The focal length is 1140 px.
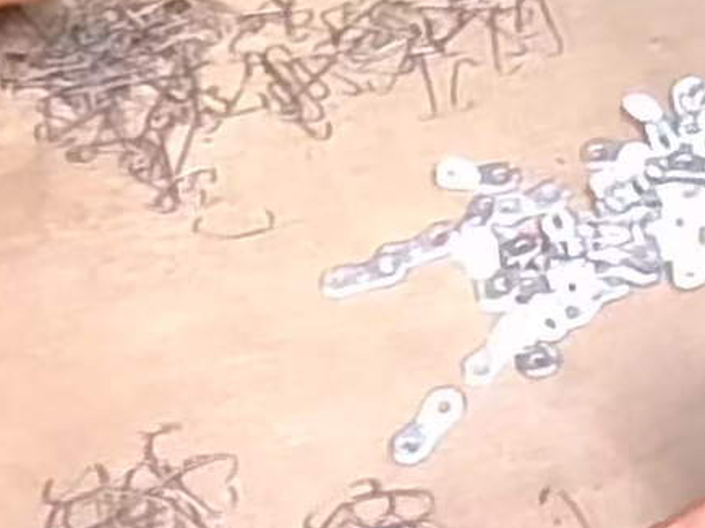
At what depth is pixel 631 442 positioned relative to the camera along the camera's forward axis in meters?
0.476

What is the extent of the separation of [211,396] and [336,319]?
0.064 metres

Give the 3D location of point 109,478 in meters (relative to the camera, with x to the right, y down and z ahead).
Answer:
(-0.101, 0.090, 0.476)

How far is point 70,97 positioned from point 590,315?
275mm

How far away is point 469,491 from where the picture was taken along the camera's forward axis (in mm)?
466

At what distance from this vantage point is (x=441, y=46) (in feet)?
1.895

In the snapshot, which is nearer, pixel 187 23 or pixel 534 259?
pixel 534 259

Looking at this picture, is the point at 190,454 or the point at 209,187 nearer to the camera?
the point at 190,454

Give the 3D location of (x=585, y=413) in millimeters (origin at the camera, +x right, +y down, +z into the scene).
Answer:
(99, 63, 483)

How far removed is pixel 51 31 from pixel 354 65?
6.20 inches

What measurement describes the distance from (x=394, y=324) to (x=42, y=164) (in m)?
0.191

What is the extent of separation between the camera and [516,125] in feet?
1.819

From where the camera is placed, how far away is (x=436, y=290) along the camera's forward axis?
20.05 inches

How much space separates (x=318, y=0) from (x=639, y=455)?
0.283 m

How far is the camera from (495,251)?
51.5 cm

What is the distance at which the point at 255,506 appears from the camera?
1.541 feet

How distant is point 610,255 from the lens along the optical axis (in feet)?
1.671

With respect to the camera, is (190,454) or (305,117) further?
(305,117)

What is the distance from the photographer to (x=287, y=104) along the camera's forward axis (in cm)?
56.4

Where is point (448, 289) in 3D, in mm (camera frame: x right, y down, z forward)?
(43, 11, 509)

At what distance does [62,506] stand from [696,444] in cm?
26.3
